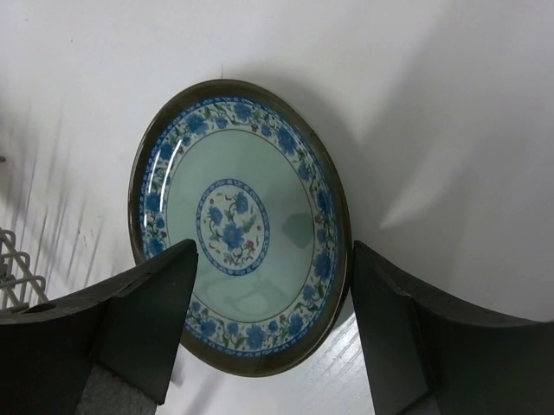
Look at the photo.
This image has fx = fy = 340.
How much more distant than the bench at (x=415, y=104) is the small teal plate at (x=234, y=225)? 4.5 cm
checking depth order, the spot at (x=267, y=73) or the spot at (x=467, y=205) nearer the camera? The spot at (x=467, y=205)
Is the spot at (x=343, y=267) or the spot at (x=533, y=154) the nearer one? The spot at (x=533, y=154)
